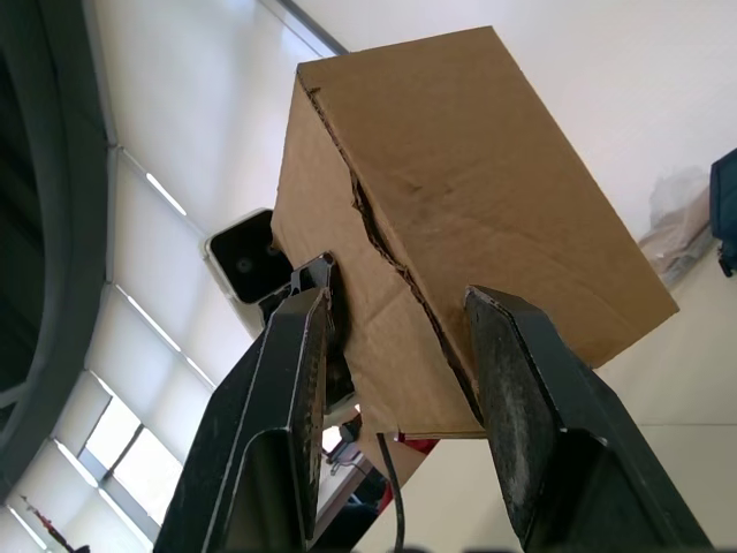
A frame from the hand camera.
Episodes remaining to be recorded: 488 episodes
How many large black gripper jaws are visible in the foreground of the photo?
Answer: There are two large black gripper jaws in the foreground.
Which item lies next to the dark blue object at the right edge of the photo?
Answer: A clear plastic bag
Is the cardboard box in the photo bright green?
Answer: No, the cardboard box is not bright green.
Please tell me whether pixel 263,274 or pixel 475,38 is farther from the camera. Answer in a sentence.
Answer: Ranking pixel 263,274 and pixel 475,38 by depth, the farther comes out as pixel 263,274.
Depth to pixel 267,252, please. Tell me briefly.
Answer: Pixel 267,252 sits 235mm from the camera.
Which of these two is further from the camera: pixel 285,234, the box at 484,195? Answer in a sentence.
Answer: Seen from the camera, of pixel 285,234 and the box at 484,195 the further one is pixel 285,234.
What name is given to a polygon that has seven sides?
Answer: A heptagon
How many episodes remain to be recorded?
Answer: There are 488 episodes remaining to be recorded.
